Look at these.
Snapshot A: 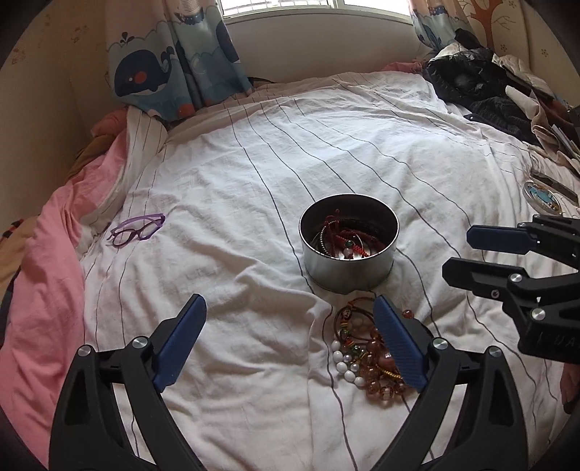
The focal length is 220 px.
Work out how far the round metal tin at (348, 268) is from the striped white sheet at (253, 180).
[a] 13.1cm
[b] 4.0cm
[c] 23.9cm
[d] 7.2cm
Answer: c
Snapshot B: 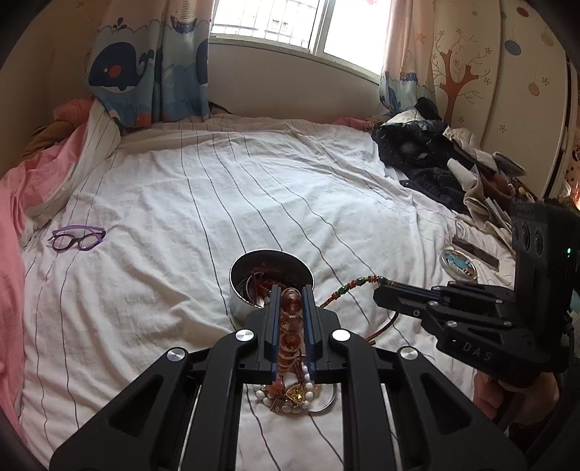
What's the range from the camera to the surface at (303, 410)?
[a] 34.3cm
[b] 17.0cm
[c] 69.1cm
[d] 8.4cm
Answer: b
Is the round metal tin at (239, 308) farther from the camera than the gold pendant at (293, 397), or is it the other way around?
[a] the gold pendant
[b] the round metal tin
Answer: b
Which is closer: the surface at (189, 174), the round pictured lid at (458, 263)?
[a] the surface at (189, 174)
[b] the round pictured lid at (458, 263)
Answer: b
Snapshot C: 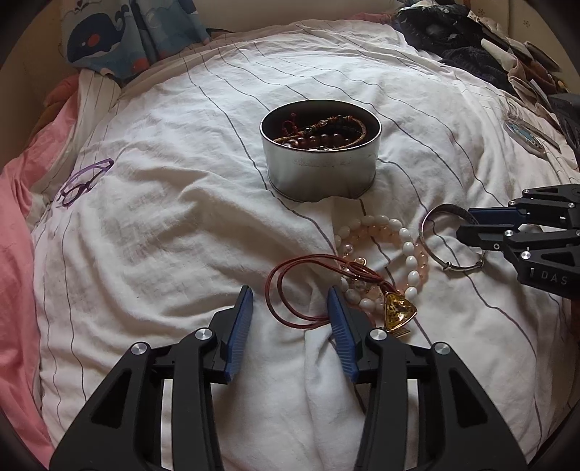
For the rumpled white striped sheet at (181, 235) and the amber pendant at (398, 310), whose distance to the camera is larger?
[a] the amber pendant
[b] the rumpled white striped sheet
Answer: b
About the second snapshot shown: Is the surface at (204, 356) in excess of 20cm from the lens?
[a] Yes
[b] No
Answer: b
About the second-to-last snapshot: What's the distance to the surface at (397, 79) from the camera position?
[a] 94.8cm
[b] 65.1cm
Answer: a
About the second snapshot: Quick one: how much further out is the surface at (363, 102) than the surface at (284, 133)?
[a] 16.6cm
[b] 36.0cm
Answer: b
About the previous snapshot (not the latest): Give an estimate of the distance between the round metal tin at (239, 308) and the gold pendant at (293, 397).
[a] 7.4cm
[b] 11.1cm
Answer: b
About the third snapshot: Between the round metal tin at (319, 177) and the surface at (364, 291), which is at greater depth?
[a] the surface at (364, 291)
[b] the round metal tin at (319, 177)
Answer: b
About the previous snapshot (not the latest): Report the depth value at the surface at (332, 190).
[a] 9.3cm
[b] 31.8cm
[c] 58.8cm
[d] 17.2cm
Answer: c
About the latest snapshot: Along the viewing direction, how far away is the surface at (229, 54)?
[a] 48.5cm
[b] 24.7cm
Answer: a
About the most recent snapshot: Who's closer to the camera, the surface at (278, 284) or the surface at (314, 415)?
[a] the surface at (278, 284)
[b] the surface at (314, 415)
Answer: b
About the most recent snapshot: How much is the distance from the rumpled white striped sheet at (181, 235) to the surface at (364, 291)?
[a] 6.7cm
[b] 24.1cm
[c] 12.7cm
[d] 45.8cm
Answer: c
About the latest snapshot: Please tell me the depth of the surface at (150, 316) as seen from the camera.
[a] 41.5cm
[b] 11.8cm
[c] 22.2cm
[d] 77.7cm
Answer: b
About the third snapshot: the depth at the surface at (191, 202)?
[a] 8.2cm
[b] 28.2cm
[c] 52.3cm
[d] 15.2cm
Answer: d
